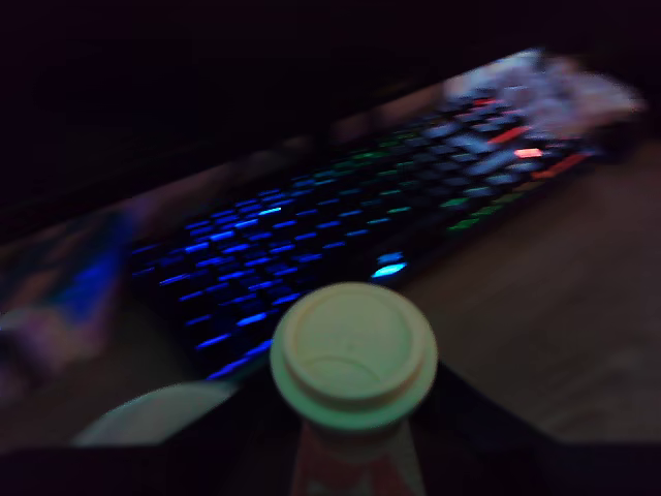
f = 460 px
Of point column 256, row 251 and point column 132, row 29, point column 132, row 29 is higher.
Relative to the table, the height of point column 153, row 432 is 2.5 in.
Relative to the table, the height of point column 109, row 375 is 0.0 in.
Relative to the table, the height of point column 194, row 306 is 1.4 in.
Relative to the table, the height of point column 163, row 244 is 1.6 in.
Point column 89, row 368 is 0.0 in above the table.
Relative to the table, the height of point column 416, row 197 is 1.5 in.
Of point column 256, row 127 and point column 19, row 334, point column 19, row 334 is lower.
